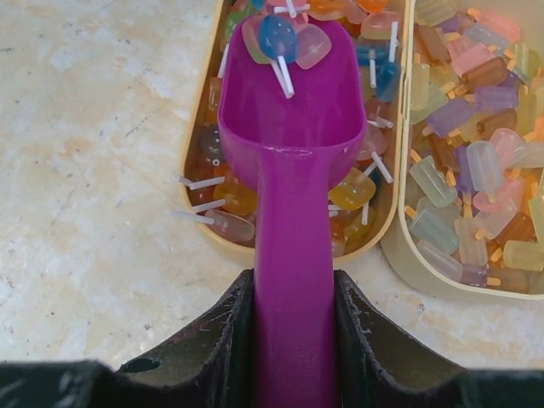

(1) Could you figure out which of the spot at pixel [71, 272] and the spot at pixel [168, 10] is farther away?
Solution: the spot at pixel [168, 10]
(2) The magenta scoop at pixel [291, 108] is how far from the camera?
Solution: about 20.1 centimeters
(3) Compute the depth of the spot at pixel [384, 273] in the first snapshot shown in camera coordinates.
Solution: about 23.5 centimeters
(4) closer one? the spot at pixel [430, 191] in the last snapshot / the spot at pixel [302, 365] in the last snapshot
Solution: the spot at pixel [302, 365] in the last snapshot
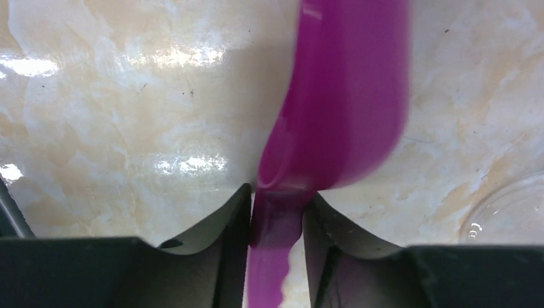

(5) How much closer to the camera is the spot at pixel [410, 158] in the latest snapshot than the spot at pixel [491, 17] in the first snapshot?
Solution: 12.0 centimeters
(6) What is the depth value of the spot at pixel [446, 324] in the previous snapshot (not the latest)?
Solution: about 22.9 centimeters
